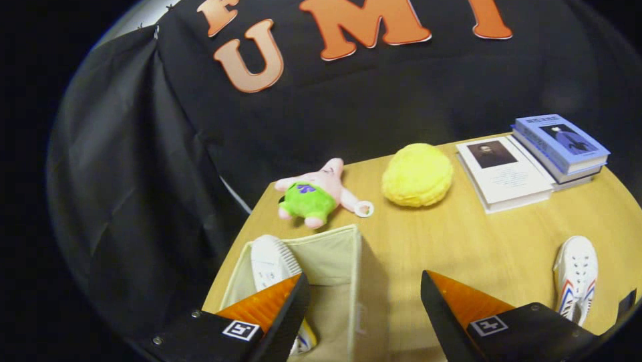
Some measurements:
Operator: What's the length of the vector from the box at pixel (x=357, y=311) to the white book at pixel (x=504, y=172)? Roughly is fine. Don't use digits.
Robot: forty-three centimetres
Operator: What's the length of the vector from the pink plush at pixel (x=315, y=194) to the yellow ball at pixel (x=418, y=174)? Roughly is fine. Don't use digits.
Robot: twenty-two centimetres
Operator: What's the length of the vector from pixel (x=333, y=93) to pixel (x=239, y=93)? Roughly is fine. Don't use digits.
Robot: thirty-nine centimetres
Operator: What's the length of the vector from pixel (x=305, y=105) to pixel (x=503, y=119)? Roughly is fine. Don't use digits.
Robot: seventy-one centimetres
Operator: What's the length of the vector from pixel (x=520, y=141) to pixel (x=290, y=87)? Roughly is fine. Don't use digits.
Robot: seventy-six centimetres
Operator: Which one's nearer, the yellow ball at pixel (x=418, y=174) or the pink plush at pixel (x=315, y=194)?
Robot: the yellow ball
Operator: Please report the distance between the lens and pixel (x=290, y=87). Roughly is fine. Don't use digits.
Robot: seventy-one centimetres
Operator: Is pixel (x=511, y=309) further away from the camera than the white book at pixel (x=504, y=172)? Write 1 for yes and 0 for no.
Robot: 0
